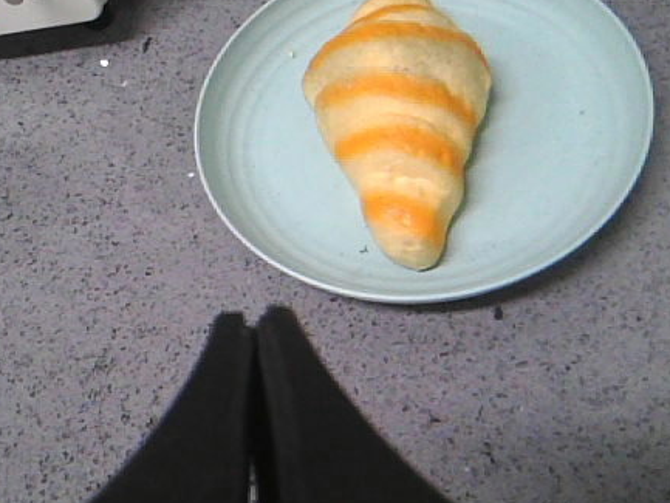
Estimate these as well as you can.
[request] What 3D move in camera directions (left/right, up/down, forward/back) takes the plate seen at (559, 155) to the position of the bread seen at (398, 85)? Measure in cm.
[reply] 7.2 cm to the left / 2.9 cm up / 1.2 cm back
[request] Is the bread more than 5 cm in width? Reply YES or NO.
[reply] YES
